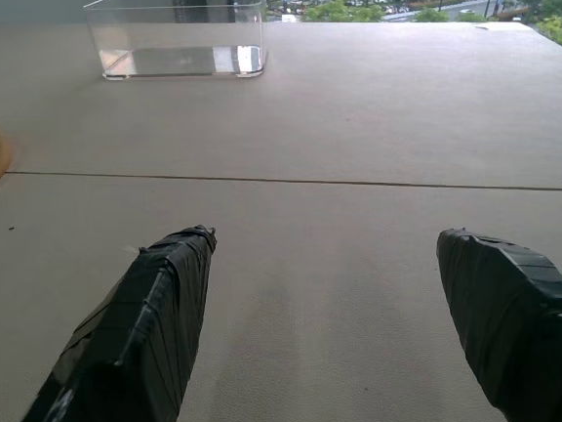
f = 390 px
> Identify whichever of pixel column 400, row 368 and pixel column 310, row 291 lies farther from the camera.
pixel column 310, row 291
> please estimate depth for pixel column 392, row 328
about 5.1 inches
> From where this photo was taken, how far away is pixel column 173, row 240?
about 3.4 inches
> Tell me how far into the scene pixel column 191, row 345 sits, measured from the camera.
about 3.4 inches
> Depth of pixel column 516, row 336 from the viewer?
about 2.6 inches
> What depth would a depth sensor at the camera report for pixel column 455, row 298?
about 3.7 inches
